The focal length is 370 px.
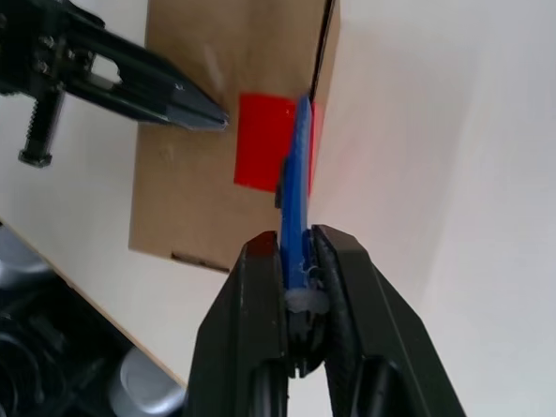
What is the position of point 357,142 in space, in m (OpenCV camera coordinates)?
(0.048, -0.040, 0.224)

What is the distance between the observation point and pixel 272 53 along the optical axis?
0.498 ft

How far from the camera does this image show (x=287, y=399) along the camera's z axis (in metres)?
0.060

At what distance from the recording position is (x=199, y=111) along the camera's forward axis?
6.21 inches

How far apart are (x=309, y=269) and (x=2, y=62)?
0.142 m

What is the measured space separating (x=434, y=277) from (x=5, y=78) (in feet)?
0.777

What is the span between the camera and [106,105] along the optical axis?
0.156m

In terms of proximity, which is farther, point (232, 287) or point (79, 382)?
point (79, 382)

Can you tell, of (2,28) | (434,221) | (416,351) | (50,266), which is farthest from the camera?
(50,266)

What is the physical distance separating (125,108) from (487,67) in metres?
0.190

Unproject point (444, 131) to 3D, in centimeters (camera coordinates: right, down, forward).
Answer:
(9.6, -4.5, 21.3)

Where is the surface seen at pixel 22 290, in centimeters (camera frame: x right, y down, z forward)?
(-27.7, 8.9, 39.4)

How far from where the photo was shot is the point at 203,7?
0.519 feet

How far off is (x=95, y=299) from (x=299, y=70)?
0.264 metres

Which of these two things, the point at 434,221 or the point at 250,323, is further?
the point at 434,221

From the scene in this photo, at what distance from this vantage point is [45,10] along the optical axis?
13.3cm

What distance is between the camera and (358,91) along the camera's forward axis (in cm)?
21.9

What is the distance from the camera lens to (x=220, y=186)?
6.66 inches

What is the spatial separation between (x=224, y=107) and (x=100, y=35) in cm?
5.6

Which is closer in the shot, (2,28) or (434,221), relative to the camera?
(2,28)

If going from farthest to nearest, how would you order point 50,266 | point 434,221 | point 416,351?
point 50,266
point 434,221
point 416,351

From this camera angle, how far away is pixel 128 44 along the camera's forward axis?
0.149 metres
